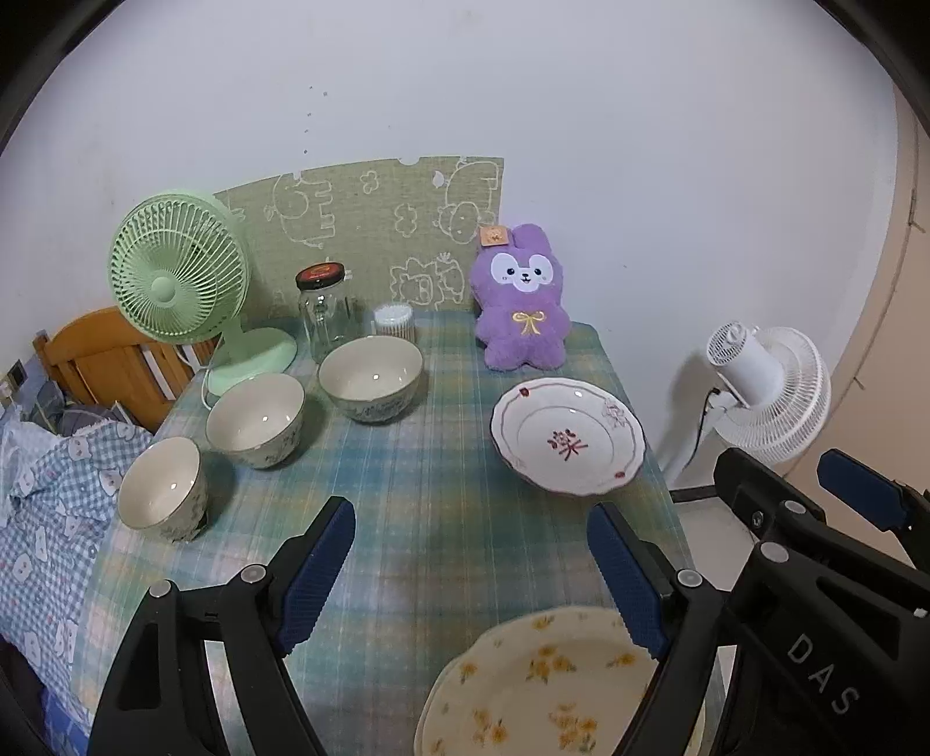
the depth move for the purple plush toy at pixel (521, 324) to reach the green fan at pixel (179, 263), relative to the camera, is closer
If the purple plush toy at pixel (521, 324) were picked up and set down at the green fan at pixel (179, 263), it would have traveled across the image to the left.
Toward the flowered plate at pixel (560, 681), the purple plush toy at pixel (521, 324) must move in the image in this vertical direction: down.
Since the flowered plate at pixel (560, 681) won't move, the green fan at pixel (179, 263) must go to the right in the image to meet it.
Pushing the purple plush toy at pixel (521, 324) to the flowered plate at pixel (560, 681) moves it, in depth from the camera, closer
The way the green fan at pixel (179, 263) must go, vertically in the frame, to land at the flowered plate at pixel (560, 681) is down.
